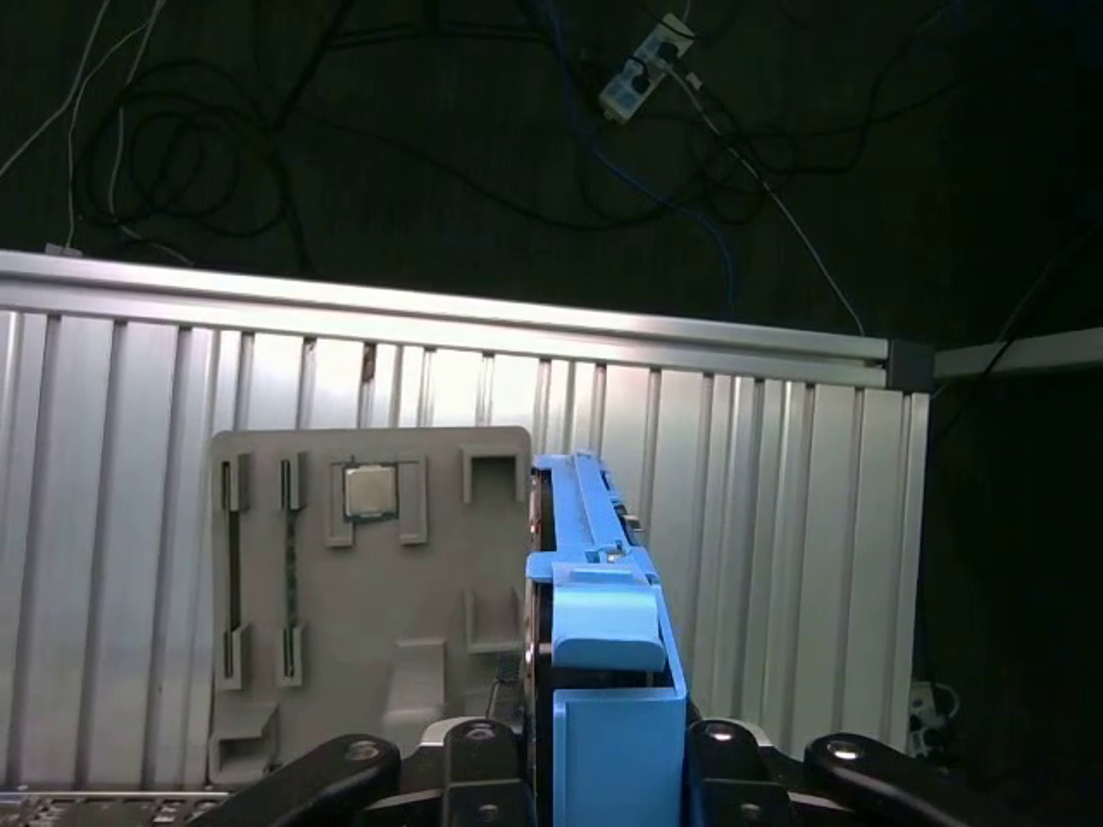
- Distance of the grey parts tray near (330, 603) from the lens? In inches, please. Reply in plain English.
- The grey parts tray near (330, 603) lies at roughly 17.6 inches from the camera.
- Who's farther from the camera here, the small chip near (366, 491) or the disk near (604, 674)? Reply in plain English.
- Of the pair the small chip near (366, 491) and the disk near (604, 674), the one farther out is the small chip.
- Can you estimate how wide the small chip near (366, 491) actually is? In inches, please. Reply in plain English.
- The true width of the small chip near (366, 491) is 1.3 inches.
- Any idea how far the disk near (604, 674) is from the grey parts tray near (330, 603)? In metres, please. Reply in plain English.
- In the real scene, the disk near (604, 674) and the grey parts tray near (330, 603) are separated by 0.379 metres, point to point.
